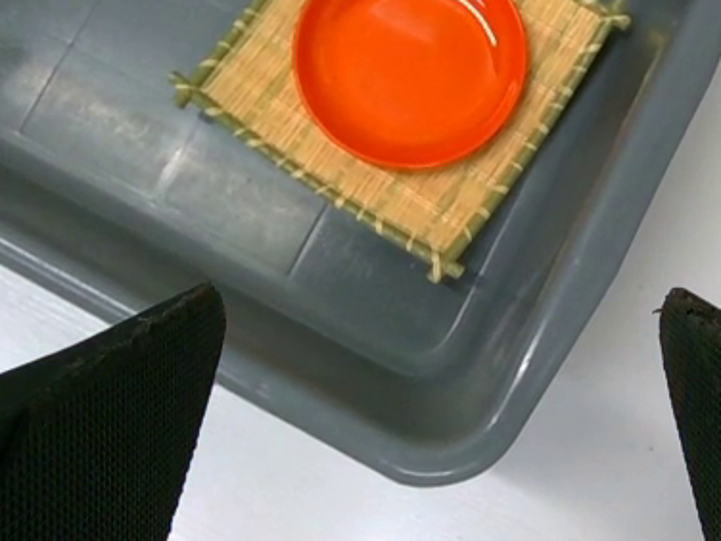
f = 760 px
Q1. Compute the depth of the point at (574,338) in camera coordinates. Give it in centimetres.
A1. It's about 35.2 centimetres away.

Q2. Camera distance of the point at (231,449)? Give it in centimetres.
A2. I'd say 51.4 centimetres.

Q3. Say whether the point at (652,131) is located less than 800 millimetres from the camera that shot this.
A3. Yes.

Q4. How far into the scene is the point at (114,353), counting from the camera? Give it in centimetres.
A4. 11.2 centimetres, roughly.

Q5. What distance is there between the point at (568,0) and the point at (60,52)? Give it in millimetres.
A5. approx 342 millimetres

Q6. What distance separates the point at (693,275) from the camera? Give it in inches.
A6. The point at (693,275) sits about 19.3 inches away.

